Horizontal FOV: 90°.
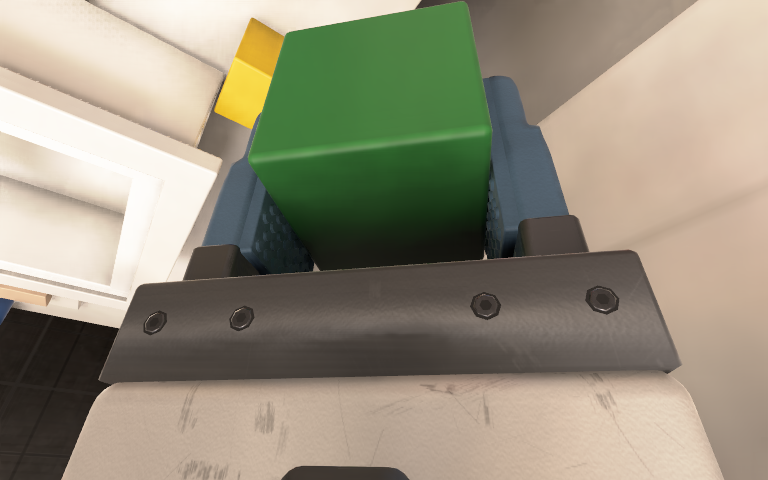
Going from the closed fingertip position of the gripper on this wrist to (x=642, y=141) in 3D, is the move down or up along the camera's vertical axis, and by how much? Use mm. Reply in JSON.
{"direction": "up", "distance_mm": 20}

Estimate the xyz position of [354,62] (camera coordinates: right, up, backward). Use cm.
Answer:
(-0.8, 4.6, -10.0)

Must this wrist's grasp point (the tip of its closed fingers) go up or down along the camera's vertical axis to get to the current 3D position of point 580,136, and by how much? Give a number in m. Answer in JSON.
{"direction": "up", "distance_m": 0.032}

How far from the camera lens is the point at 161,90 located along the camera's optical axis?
0.280 m

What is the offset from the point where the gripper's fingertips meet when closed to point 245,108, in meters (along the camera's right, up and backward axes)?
(-0.107, 0.067, -0.164)

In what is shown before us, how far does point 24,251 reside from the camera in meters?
0.402

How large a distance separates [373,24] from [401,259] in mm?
69

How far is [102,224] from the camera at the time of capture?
45.6 centimetres

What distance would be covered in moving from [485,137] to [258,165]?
1.99 inches

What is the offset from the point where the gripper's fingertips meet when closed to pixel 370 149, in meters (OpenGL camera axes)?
(-0.005, -0.013, 0.044)

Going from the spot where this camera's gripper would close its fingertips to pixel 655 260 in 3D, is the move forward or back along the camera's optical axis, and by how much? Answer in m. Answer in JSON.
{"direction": "forward", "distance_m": 0.053}

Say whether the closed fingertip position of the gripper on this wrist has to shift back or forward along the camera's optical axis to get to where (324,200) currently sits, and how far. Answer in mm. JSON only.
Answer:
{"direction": "back", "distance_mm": 30}

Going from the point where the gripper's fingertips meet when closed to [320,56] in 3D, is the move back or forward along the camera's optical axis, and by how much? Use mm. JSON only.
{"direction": "back", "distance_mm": 23}

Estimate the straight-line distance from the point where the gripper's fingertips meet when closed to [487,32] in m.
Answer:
0.622

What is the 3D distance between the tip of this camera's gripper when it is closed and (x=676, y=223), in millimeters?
146

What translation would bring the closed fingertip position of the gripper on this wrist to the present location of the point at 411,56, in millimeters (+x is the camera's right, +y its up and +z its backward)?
(5, 14, 30)

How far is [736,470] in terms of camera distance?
0.135 m

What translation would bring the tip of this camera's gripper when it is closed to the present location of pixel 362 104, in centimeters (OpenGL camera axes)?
(-0.7, -0.1, 3.8)

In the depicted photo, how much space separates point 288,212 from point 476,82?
0.056 meters

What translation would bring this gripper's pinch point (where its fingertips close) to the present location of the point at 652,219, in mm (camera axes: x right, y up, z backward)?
(130, -23, -61)
